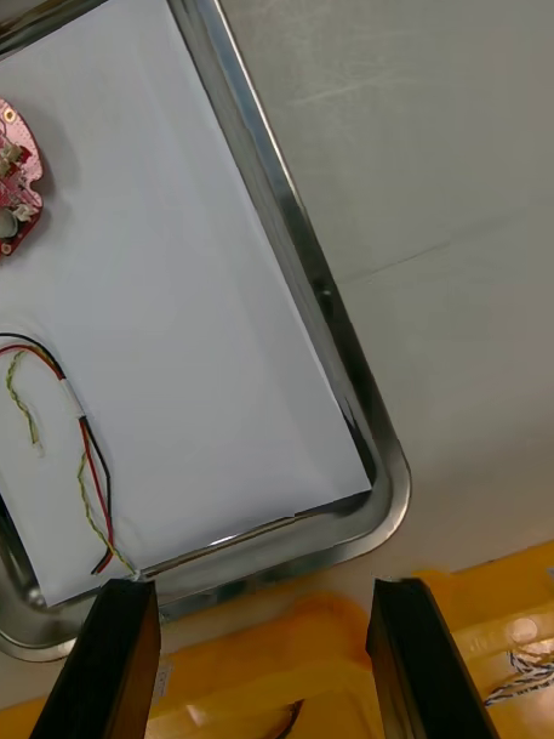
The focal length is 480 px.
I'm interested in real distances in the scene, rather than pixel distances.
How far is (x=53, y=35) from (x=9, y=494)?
0.860 ft

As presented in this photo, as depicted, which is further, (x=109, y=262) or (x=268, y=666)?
(x=109, y=262)

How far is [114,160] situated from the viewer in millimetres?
256

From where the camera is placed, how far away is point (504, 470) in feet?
0.892

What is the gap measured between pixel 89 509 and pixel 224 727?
6.39 inches

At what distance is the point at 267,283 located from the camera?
0.261 meters

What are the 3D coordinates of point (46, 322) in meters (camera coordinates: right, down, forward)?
(-0.132, -0.027, 0.270)

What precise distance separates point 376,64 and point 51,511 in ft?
1.021

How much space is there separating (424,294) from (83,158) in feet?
0.661

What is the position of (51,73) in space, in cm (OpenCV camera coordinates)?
(-12.3, -16.1, 25.2)

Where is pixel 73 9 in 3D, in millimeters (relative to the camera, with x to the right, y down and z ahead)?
(-108, -192, 246)

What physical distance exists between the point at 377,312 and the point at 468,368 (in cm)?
5.9

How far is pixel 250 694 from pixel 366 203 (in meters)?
0.250

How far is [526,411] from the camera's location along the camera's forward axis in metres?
0.267

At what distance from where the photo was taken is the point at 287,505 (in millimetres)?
276

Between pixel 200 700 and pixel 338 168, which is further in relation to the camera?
pixel 338 168

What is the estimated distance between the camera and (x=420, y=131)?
0.820ft

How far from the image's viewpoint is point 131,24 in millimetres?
246

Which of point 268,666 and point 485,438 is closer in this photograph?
point 268,666

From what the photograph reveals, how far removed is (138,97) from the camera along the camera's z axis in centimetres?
25.1

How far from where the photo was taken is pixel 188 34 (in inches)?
9.69
